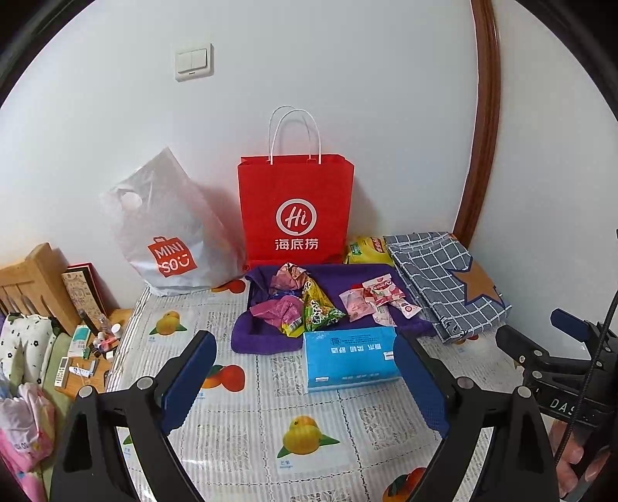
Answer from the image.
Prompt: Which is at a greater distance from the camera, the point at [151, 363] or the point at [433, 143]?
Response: the point at [433, 143]

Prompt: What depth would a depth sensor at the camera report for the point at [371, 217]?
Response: ~64.1 centimetres

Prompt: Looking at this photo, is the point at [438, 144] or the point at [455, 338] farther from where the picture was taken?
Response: the point at [438, 144]

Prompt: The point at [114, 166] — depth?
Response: ~41.7 centimetres

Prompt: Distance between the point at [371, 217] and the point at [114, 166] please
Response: ~71.6 centimetres

